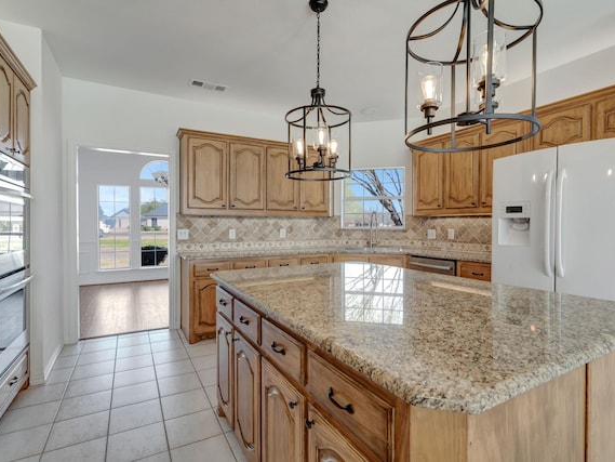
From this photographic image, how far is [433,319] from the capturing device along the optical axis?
106 cm

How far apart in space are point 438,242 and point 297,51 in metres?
2.82

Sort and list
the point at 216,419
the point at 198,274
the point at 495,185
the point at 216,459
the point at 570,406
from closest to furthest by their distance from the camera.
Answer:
the point at 570,406 → the point at 216,459 → the point at 216,419 → the point at 495,185 → the point at 198,274

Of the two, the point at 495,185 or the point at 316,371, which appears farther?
the point at 495,185

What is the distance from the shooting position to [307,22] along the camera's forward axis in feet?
7.86

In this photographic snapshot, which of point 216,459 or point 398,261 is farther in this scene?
point 398,261

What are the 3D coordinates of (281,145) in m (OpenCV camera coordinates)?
(-0.32, -1.05, 4.03)

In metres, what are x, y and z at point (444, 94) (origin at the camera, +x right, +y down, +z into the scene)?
(1.61, -1.59, 3.85)

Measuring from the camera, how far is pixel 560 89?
314 cm

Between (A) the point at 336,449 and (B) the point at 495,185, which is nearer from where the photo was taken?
(A) the point at 336,449

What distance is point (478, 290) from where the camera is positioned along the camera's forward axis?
152 centimetres

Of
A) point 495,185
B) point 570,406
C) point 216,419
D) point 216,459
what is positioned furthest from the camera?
point 495,185

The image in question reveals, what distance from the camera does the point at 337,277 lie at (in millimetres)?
1856

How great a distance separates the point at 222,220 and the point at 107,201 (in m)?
4.09

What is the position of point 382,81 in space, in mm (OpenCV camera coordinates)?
(776, -1552, 3418)

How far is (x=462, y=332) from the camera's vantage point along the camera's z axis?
3.05 feet

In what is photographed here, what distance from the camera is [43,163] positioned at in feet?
8.39

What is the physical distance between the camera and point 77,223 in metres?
3.32

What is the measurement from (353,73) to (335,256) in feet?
6.74

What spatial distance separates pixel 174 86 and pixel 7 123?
175 cm

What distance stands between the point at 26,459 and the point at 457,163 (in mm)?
4154

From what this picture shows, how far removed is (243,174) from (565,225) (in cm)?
302

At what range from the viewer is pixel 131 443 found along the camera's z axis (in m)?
1.84
